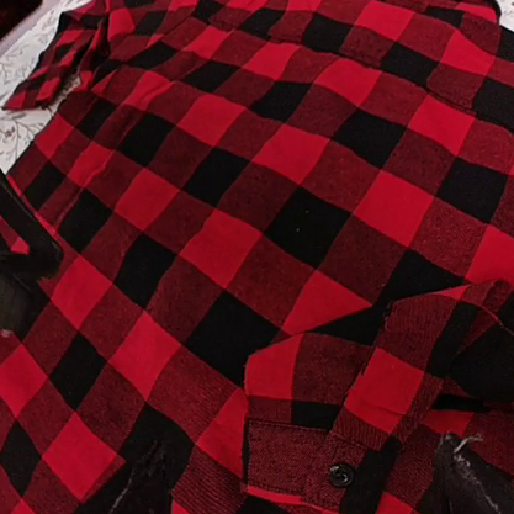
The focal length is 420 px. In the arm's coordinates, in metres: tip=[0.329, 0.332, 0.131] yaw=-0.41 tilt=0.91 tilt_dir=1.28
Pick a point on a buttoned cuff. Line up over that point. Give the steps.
Buttoned cuff: pixel (330, 461)
Spot straight below the gripper: (334, 448)
Offset right in the picture ≈ -0.003 m
Offset up in the picture ≈ -0.007 m
Picture right, in the arm's axes = (cos(yaw), sin(yaw)) = (cos(-0.41), sin(-0.41)) = (0.917, -0.399)
Picture up, in the arm's axes = (-sin(yaw), cos(yaw)) = (0.399, 0.917)
Move = offset right × picture right + offset up × picture up = -0.003 × (0.917, -0.399) + (-0.007) × (0.399, 0.917) = (-0.006, -0.005) m
Target = tip + move = (0.329, 0.332) + (-0.006, -0.005) = (0.323, 0.327) m
Distance to move = √((-0.006)² + (-0.005)²) = 0.008 m
Lined up before moving (within 0.02 m)? 0.008 < 0.02, so yes
